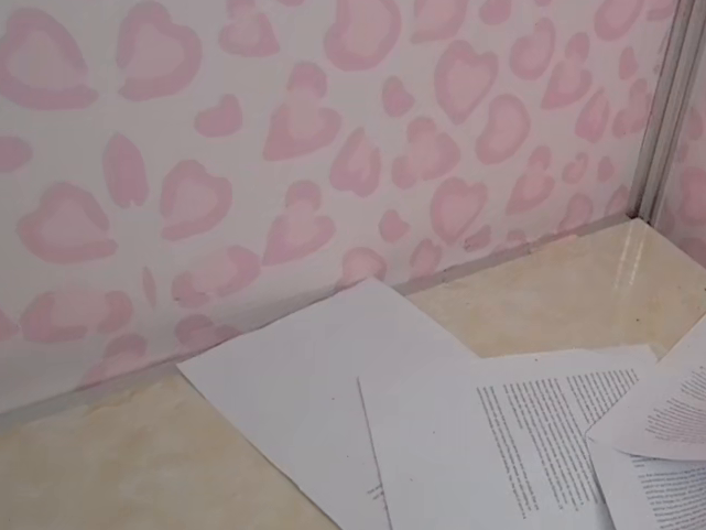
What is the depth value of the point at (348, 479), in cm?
Around 59.3 cm.
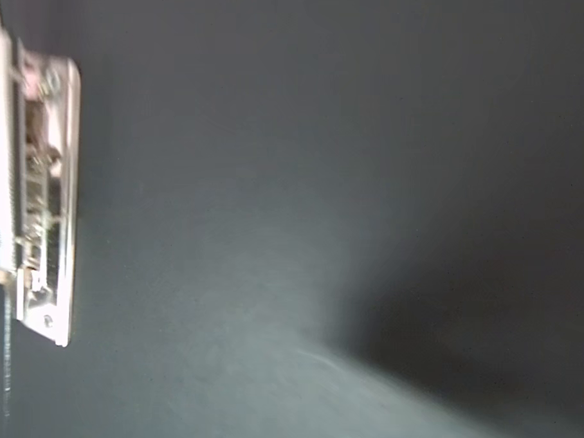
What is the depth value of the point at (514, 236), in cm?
Around 10.4 cm.
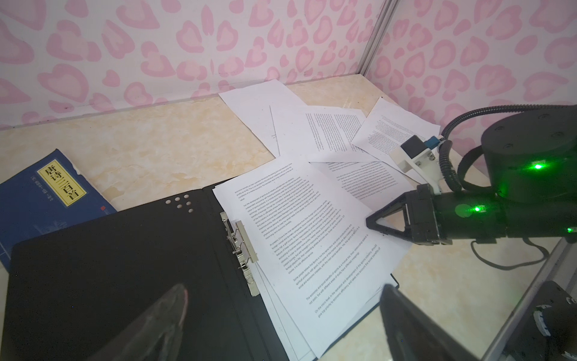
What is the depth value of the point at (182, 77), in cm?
Around 52.4 cm.
